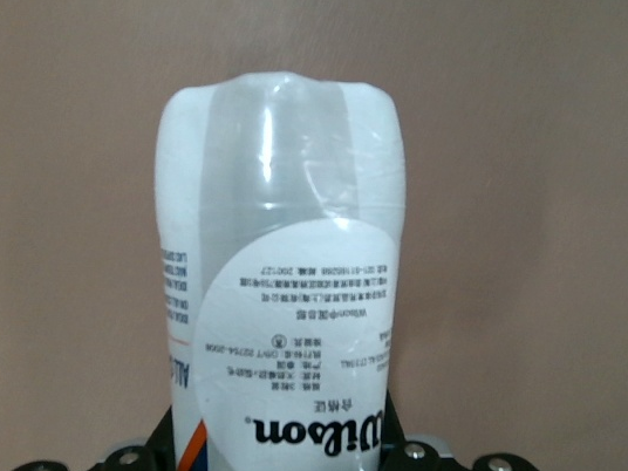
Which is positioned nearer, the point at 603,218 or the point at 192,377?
the point at 192,377

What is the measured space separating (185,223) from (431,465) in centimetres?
8.3

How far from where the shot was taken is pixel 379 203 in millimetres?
112

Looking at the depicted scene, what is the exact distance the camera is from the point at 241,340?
10.6cm

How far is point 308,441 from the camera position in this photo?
107 mm

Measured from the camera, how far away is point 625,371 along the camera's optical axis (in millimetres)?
186

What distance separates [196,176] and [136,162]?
3.31 inches

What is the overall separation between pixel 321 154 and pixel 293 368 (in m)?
0.05

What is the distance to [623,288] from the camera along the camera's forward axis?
0.599 ft

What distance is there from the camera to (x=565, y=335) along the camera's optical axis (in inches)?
7.27

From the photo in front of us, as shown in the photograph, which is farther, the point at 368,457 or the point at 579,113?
the point at 579,113

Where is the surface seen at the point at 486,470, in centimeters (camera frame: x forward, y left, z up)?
(10.3, -4.0, -5.4)

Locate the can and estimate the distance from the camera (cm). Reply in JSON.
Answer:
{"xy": [281, 254], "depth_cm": 10.4}

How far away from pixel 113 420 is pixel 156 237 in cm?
8.3

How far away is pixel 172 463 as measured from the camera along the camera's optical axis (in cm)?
11.9

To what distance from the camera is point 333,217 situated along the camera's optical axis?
4.18 inches

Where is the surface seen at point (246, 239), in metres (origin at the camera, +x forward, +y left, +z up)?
(0.105, 0.016, -0.001)
